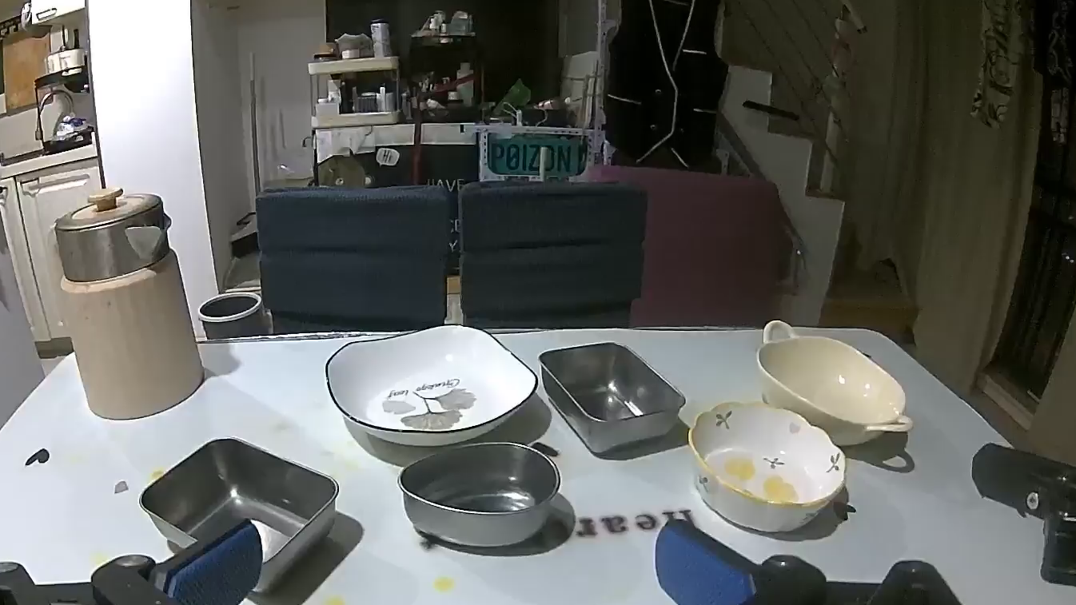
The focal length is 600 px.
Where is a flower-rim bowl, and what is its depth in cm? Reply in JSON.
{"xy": [767, 466], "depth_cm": 48.6}
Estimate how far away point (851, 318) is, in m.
2.357
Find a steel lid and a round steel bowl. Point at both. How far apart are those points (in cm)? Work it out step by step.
Steel lid: pixel (105, 244), depth ≈ 47.9 cm
Round steel bowl: pixel (479, 491), depth ≈ 46.2 cm
Gap in the image plane ≈ 40.8 cm
Depth gap = 47.9 - 46.2 = 1.7 cm
Straight-line distance = √(gap in the image plane² + depth gap²) = √(40.8² + 1.7²) = 40.8 cm
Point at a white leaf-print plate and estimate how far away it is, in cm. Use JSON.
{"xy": [431, 384], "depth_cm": 61.6}
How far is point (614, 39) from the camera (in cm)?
169.8
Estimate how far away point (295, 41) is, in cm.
205.8
